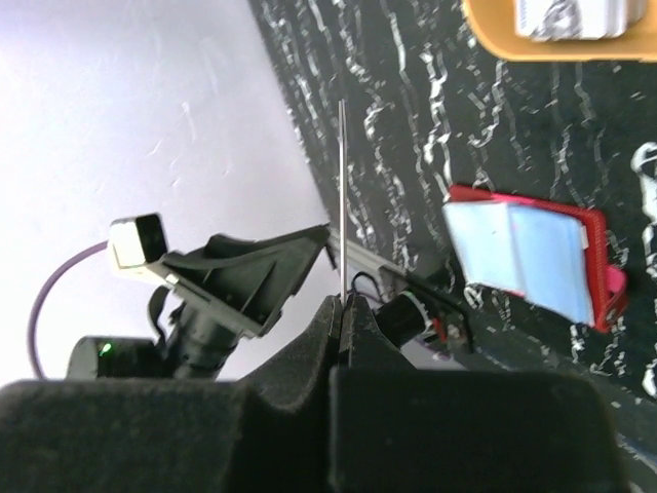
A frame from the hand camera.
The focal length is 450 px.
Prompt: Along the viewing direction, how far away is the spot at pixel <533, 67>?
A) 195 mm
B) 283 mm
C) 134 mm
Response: B

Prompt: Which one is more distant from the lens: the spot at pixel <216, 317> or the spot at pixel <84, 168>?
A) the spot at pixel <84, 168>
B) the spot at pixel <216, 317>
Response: A

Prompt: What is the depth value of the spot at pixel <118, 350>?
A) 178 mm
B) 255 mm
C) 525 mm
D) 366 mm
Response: D

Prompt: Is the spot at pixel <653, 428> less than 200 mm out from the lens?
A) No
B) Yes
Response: A

